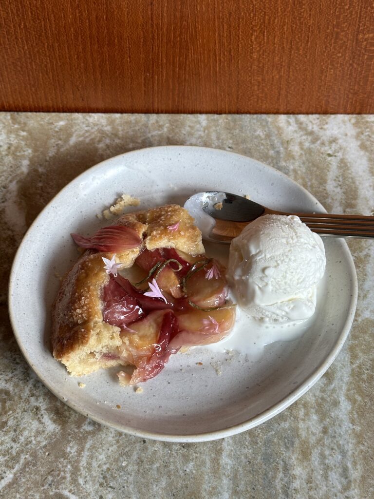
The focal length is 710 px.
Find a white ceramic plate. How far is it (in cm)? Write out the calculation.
Pixel: (181, 378)
Edge pixels: (37, 219), (311, 383)
Size in the image = sqrt((311 - 37)^2 + (383 - 219)^2) = 319 px
True size ≈ 19.3 cm
Depth = focal length * true size / size in the image = 710 * 19.3 / 319 = 43.0 cm
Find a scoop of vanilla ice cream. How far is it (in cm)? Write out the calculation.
Pixel: (276, 269)
Edge pixels: (275, 215), (278, 321)
Size in the image = sqrt((278 - 275)^2 + (321 - 215)^2) = 106 px
True size ≈ 6.4 cm
Depth = focal length * true size / size in the image = 710 * 6.4 / 106 = 42.9 cm
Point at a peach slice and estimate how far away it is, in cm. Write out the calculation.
Pixel: (203, 327)
Edge pixels: (169, 344), (234, 316)
Size in the image = sqrt((234 - 169)^2 + (344 - 316)^2) = 71 px
True size ≈ 4.2 cm
Depth = focal length * true size / size in the image = 710 * 4.2 / 71 = 42.0 cm
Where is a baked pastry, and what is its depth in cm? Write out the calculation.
Pixel: (137, 309)
Edge pixels: (55, 355), (203, 251)
Size in the image = sqrt((203 - 55)^2 + (355 - 251)^2) = 181 px
True size ≈ 10.8 cm
Depth = focal length * true size / size in the image = 710 * 10.8 / 181 = 42.4 cm
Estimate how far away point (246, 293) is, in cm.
43.1
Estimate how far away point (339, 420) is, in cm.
43.1
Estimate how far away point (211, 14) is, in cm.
49.1
